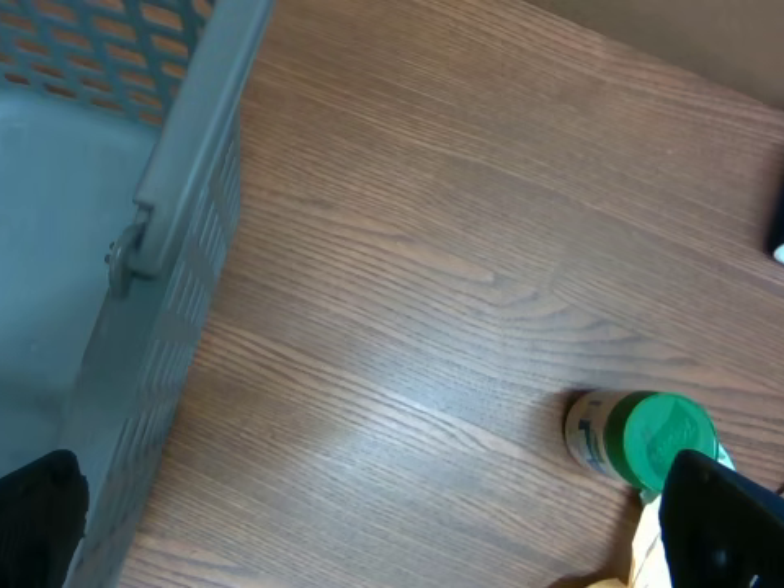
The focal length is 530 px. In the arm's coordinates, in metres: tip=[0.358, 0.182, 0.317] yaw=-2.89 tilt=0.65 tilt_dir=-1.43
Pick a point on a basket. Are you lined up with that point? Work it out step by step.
Basket: at (30, 193)
Where the gripper would land if lowered vertically: (309, 415)
Offset right in the image ≈ -0.222 m
Offset up in the image ≈ 0.169 m
Image right, in the arm's axes = (cos(yaw), sin(yaw)) = (cos(-2.89), sin(-2.89)) = (-0.969, -0.249)
Image up, in the arm's axes = (-sin(yaw), cos(yaw)) = (0.249, -0.969)
Move = offset right × image right + offset up × image up = -0.222 × (-0.969, -0.249) + 0.169 × (0.249, -0.969) = (0.257, -0.108) m
Target = tip + move = (0.358, 0.182) + (0.257, -0.108) = (0.615, 0.074) m
Distance to move = √(0.257² + (-0.108)²) = 0.279 m
Lined up (within 0.02 m)? 0.279 ≥ 0.02, so no
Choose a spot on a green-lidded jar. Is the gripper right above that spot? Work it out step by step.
Green-lidded jar: at (629, 430)
Where the gripper would land if lowered vertically: (309, 415)
Offset right in the image ≈ 0.175 m
Offset up in the image ≈ -0.003 m
Image right, in the arm's axes = (cos(yaw), sin(yaw)) = (cos(-2.89), sin(-2.89)) = (-0.969, -0.249)
Image up, in the arm's axes = (-sin(yaw), cos(yaw)) = (0.249, -0.969)
Move = offset right × image right + offset up × image up = 0.175 × (-0.969, -0.249) + (-0.003) × (0.249, -0.969) = (-0.170, -0.041) m
Target = tip + move = (0.358, 0.182) + (-0.170, -0.041) = (0.188, 0.141) m
Distance to move = √((-0.170)² + (-0.041)²) = 0.175 m
Lined up (within 0.02 m)? 0.175 ≥ 0.02, so no
